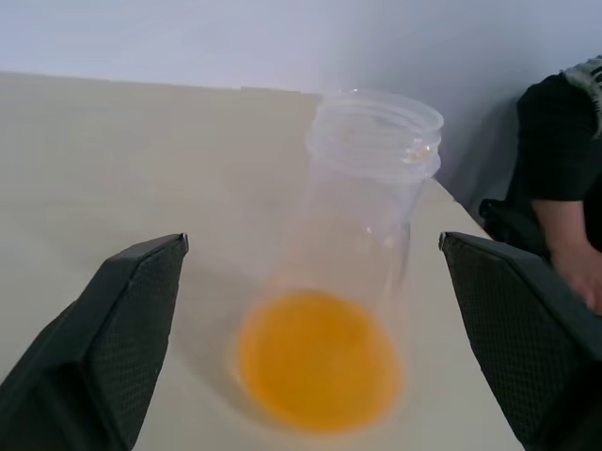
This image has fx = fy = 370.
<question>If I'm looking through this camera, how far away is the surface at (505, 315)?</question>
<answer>about 2.8 in</answer>
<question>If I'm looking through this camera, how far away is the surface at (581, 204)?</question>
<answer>about 31.4 in</answer>
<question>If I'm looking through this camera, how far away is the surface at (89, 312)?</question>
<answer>about 2.4 in</answer>
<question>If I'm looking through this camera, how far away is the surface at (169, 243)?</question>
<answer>about 3.6 in</answer>
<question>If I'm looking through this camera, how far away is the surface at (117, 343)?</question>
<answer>about 2.4 in</answer>
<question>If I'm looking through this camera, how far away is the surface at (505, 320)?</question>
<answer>about 2.8 in</answer>
